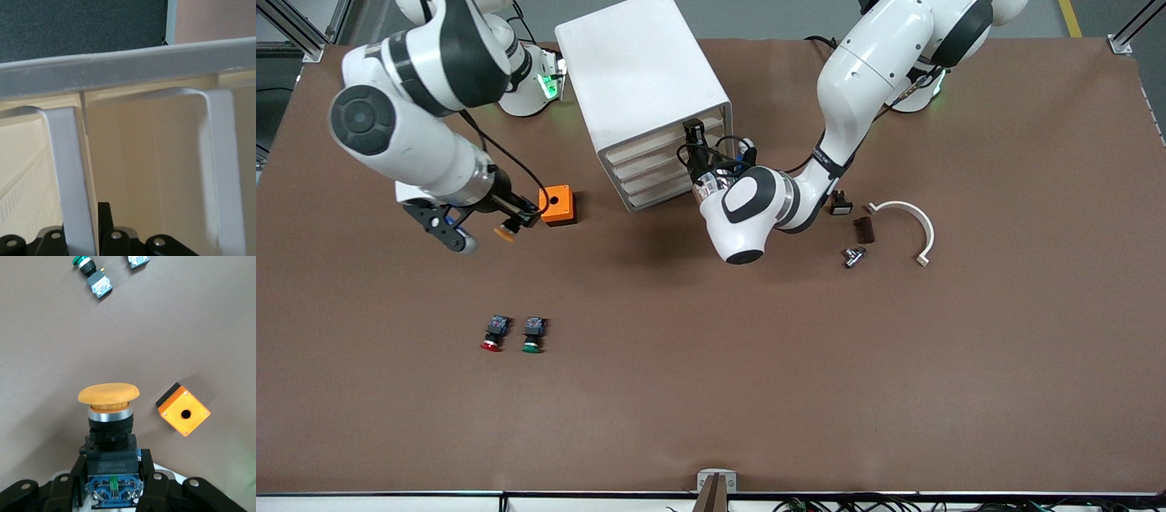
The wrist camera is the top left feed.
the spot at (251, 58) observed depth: 0.112m
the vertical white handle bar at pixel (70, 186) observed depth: 0.103m
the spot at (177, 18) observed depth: 0.545m
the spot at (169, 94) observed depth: 0.123m
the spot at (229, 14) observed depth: 0.370m
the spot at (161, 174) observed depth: 0.195m
